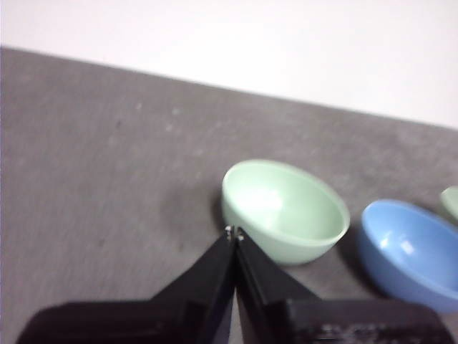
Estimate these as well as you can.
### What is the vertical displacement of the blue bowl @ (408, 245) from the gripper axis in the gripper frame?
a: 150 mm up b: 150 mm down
b: 150 mm down

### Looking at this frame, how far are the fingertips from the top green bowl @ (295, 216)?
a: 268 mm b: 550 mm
a: 268 mm

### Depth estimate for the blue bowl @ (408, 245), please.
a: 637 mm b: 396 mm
b: 396 mm

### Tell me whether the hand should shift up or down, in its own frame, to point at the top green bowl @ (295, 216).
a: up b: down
b: down

